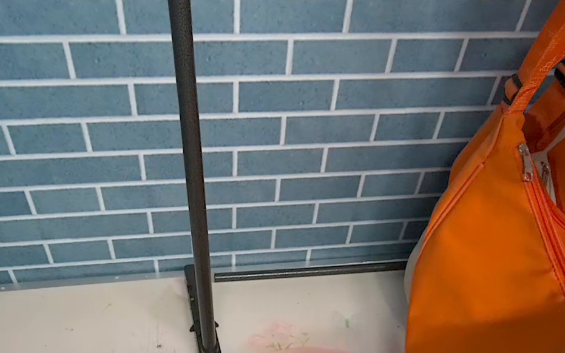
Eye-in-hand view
Say which is more distant from the camera: the spot at pixel (x=498, y=109) or the spot at pixel (x=476, y=88).
spot at pixel (x=476, y=88)

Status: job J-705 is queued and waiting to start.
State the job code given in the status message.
J-705

Could you estimate how far the orange bag at (x=493, y=278) is from the camera (cm)? Just the number.
41.2

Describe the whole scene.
A dark upright pole stands on a white surface in front of a blue wall with white lines. A dark bar runs along the back of the surface, and an orange bag with a zip sits on the right.

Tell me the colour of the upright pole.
The upright pole is dark grey, close to black.

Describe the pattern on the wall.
The wall has a brick pattern of staggered rectangles separated by pale lines.

